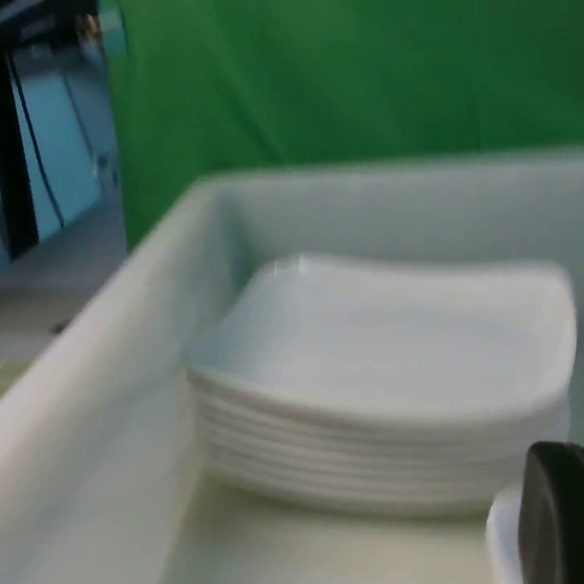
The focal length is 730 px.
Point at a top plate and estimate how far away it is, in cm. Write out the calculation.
Position in the image: (356, 341)
Endpoints: (201, 336), (574, 347)
Apparent size = sqrt((574 - 201)^2 + (347 - 336)^2) = 373 px
True size ≈ 23.7 cm
Distance from the camera = focal length * true size / apparent size = 730 * 23.7 / 373 = 46.4 cm
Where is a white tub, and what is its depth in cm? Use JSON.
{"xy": [70, 497], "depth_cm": 30.4}
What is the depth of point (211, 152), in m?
0.632
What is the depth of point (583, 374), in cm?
60.1
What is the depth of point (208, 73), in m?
0.614
